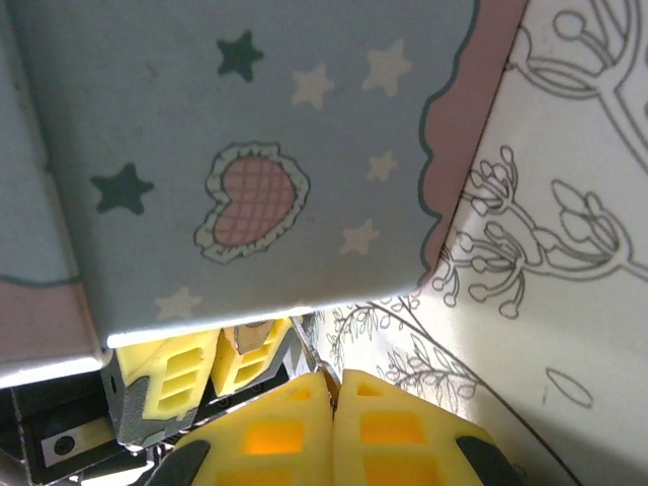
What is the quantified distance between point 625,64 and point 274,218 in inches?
1.80

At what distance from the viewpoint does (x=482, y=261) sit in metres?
0.07

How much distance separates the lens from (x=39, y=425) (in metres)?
0.14

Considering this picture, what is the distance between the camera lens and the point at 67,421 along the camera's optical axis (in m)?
0.14

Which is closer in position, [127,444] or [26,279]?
[26,279]

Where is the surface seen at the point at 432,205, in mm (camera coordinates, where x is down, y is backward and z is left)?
(-6, -68, -18)

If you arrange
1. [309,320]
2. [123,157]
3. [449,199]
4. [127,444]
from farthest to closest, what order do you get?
[309,320]
[127,444]
[449,199]
[123,157]

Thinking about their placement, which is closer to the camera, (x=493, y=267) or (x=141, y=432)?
(x=493, y=267)

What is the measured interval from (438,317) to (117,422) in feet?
0.34

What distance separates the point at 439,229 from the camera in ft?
0.24

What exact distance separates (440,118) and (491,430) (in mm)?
54

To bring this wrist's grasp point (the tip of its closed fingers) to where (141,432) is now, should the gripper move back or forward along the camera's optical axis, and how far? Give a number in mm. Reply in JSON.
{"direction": "forward", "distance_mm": 33}

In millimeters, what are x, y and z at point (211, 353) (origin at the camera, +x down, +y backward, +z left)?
(32, -115, 34)

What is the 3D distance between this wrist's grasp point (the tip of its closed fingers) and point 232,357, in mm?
45

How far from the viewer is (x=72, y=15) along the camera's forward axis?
0.04 m

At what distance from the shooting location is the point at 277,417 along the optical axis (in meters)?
0.07

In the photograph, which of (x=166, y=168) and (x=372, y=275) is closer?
(x=166, y=168)

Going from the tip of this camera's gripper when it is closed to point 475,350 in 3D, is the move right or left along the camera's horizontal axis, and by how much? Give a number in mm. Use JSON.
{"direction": "right", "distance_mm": 25}

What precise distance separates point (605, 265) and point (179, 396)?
12.0 centimetres

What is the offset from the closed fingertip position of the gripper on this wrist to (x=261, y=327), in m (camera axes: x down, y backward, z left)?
(-0.011, -0.023, 0.020)

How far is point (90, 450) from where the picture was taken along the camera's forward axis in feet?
0.46

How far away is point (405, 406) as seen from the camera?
0.237ft

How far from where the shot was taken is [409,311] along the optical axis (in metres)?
0.09

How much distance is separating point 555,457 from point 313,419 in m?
0.04

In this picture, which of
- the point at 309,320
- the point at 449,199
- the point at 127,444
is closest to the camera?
the point at 449,199

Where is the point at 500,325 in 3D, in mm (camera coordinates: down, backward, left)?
(14, -64, -28)

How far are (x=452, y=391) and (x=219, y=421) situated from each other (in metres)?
0.04
